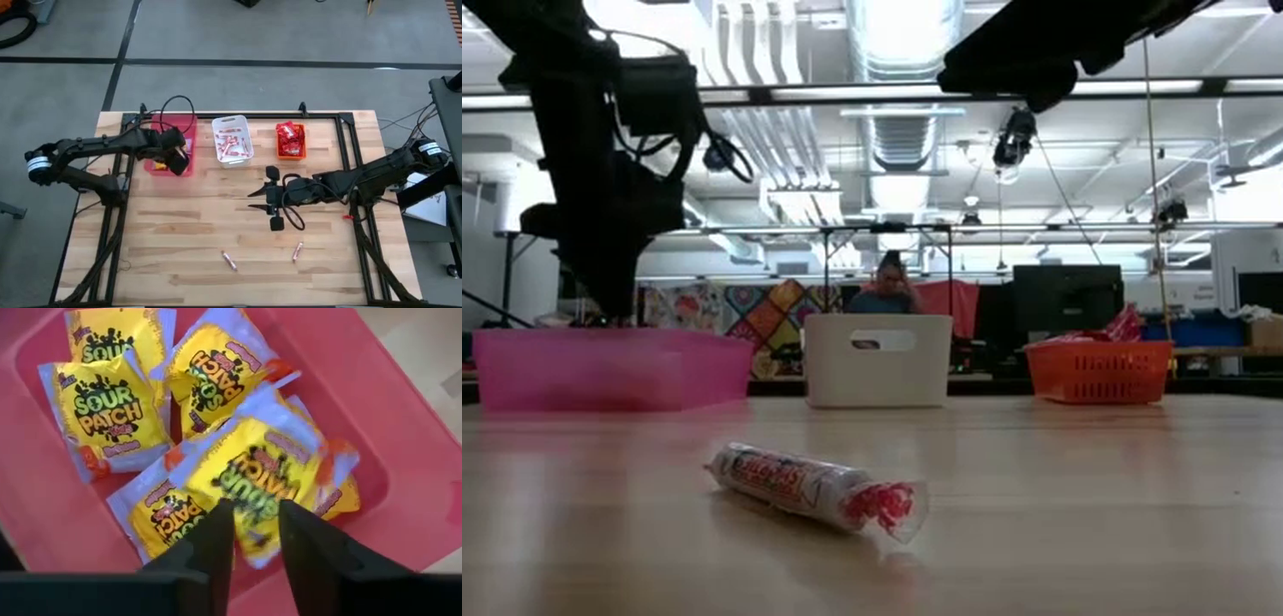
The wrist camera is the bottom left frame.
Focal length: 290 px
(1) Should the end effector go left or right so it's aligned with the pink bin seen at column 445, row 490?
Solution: Right.
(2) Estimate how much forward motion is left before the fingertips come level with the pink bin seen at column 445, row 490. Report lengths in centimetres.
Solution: 6.4 centimetres.
